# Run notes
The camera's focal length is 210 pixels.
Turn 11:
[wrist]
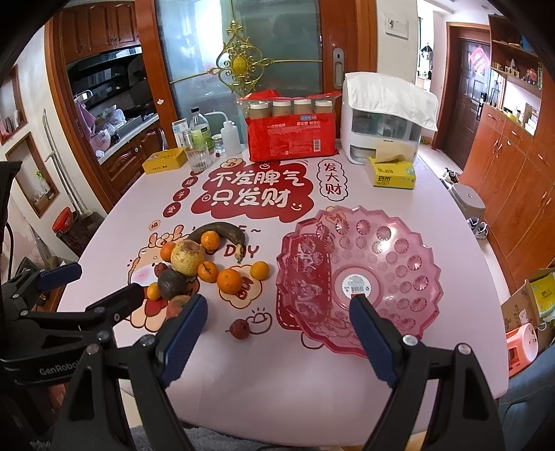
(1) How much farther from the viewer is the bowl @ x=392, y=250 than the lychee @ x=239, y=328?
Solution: Roughly 6.5cm farther from the camera.
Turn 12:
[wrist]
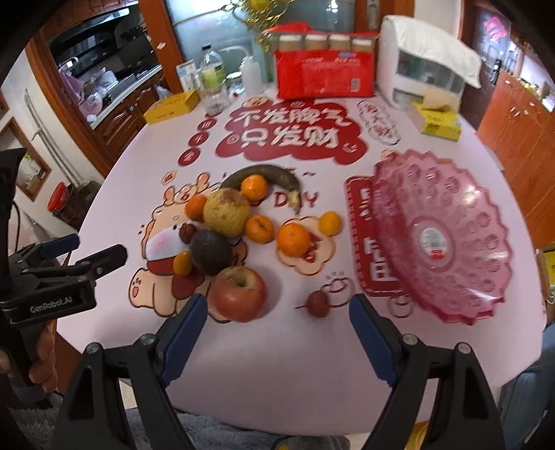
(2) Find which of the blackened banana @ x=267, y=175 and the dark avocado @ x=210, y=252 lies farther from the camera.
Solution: Probably the blackened banana.
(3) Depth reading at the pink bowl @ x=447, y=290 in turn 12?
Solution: I'd estimate 21.3cm.
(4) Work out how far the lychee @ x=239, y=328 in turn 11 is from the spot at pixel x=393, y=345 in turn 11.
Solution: About 26.8cm apart.
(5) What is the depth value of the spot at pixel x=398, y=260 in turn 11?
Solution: About 35.0cm from the camera.
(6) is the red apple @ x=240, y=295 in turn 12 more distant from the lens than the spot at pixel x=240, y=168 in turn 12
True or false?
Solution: False
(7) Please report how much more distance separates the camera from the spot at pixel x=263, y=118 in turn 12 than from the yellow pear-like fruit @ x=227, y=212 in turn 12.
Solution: It's 19.5cm deeper.
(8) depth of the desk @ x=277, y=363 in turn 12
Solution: About 22.6cm.
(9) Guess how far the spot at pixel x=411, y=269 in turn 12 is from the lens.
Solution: About 24.8cm.
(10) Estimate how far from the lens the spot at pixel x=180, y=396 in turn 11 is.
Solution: Maybe 24.3cm.
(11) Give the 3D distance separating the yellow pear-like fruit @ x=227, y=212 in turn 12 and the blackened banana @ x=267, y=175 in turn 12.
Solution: Around 10.5cm, point to point.
